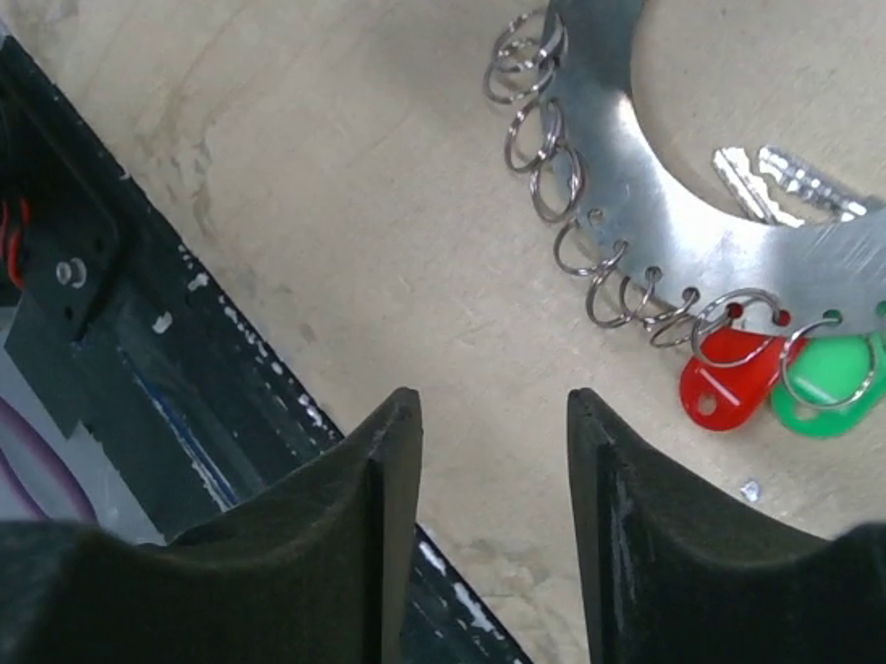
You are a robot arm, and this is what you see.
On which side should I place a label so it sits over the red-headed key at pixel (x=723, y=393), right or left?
Right
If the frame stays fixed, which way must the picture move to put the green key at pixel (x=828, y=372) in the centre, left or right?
Left
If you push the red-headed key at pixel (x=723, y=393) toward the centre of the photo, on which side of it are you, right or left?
Right
